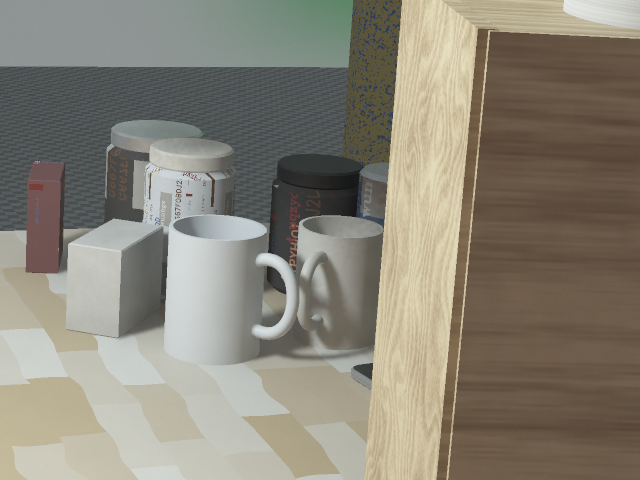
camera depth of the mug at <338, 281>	138 cm
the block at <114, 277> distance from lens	137 cm
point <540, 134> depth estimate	78 cm
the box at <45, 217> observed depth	152 cm
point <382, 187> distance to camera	145 cm
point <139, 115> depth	522 cm
